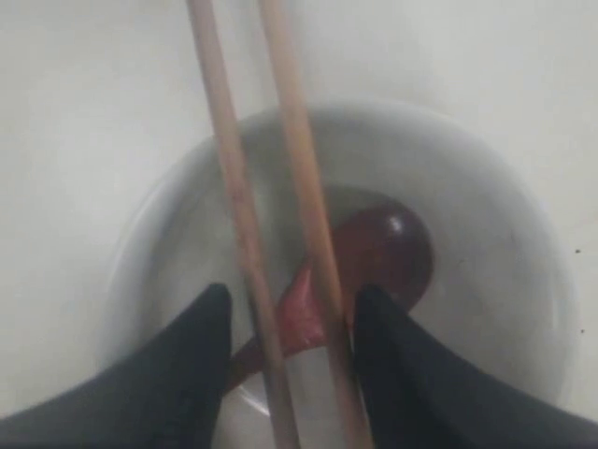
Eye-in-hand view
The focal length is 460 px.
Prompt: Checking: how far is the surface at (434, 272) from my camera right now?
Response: Roughly 16 cm from the viewpoint.

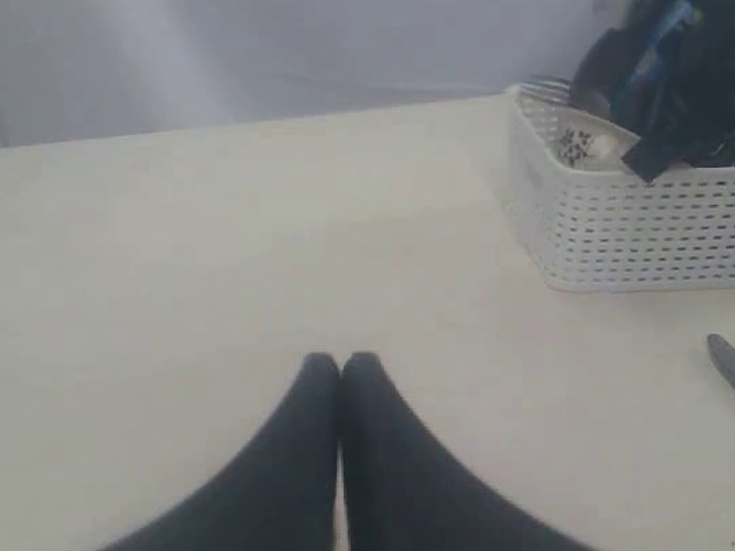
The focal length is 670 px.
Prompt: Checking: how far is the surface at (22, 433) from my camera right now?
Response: Roughly 35 cm from the viewpoint.

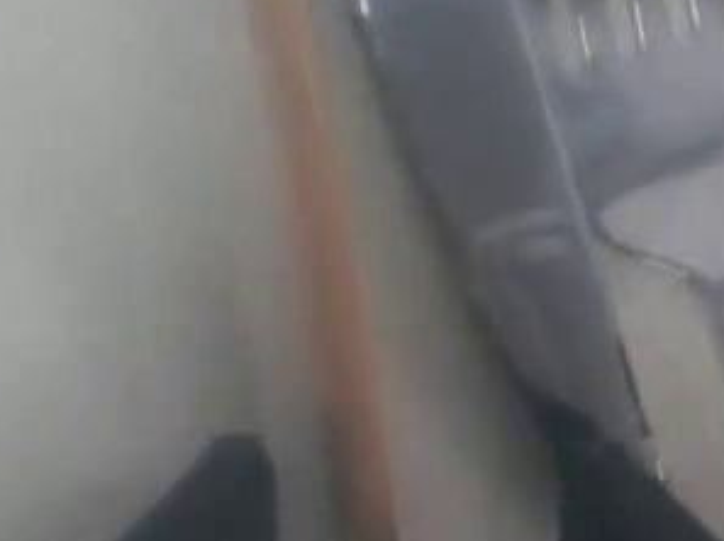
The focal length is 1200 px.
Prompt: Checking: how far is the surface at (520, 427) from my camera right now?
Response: Roughly 13 cm from the viewpoint.

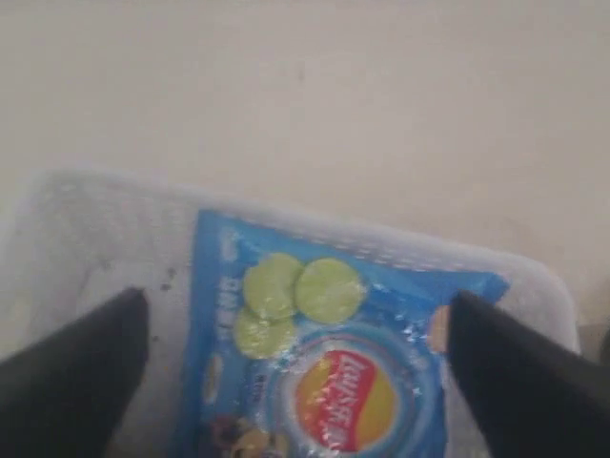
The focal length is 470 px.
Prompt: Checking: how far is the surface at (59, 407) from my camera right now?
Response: Roughly 8 cm from the viewpoint.

